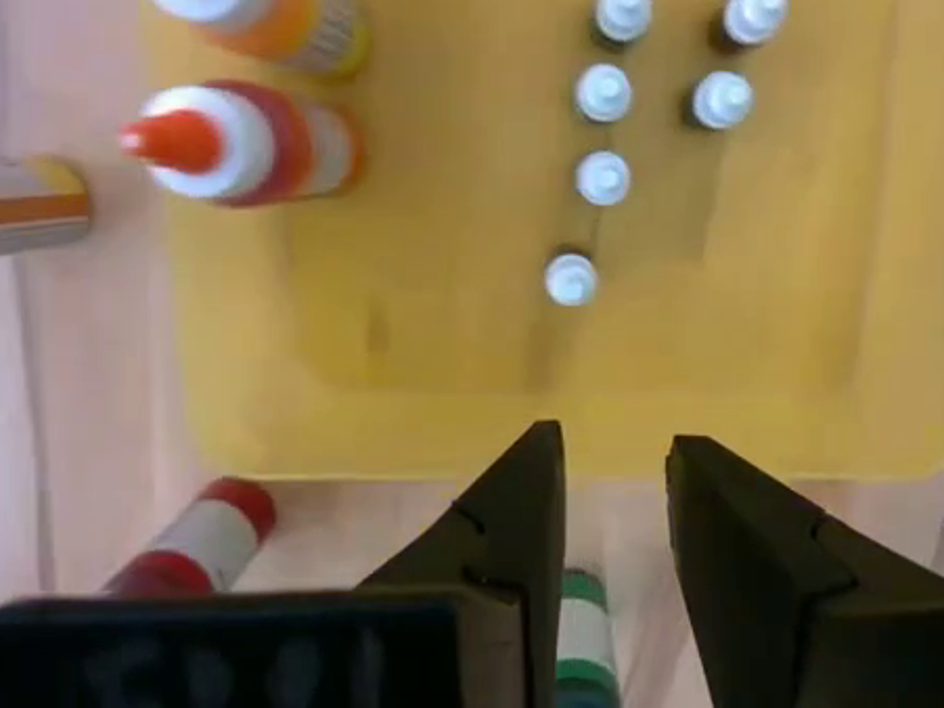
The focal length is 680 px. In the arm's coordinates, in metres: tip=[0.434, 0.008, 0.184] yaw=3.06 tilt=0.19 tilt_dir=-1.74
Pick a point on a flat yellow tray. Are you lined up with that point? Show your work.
Flat yellow tray: at (411, 269)
Where the gripper would land: (581, 320)
Offset right in the image ≈ -0.068 m
Offset up in the image ≈ 0.022 m
Image right, in the arm's axes = (cos(yaw), sin(yaw)) = (cos(3.06), sin(3.06)) = (-0.997, 0.082)
Image up, in the arm's axes = (-sin(yaw), cos(yaw)) = (-0.082, -0.997)
Move = offset right × image right + offset up × image up = -0.068 × (-0.997, 0.082) + 0.022 × (-0.082, -0.997) = (0.066, -0.028) m
Target = tip + move = (0.434, 0.008) + (0.066, -0.028) = (0.500, -0.020) m
Length of the move = √(0.066² + (-0.028)²) = 0.072 m
Lined up (within 0.02 m)? 0.072 ≥ 0.02, so no
